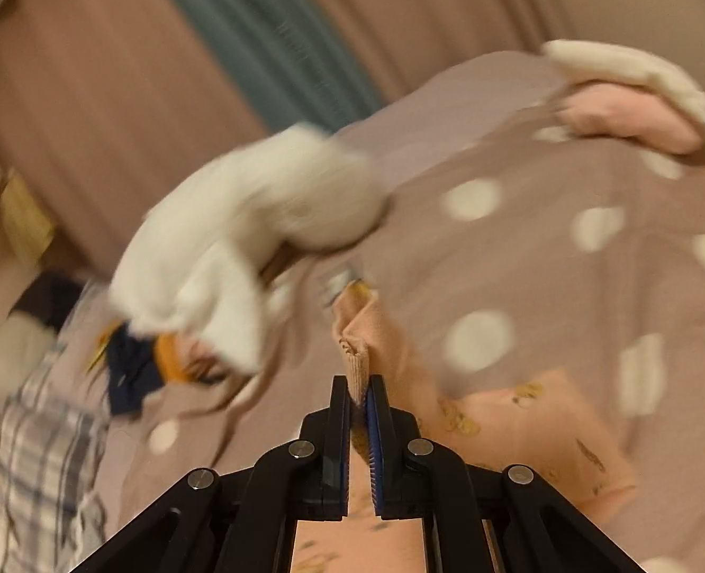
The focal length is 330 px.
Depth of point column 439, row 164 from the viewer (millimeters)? 458 millimeters
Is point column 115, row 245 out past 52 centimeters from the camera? yes
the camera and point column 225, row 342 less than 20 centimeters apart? no
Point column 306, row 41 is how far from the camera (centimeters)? 81.6 centimeters
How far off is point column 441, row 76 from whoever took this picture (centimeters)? 84.9 centimeters
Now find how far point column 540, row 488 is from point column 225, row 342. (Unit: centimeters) 41.8 centimeters
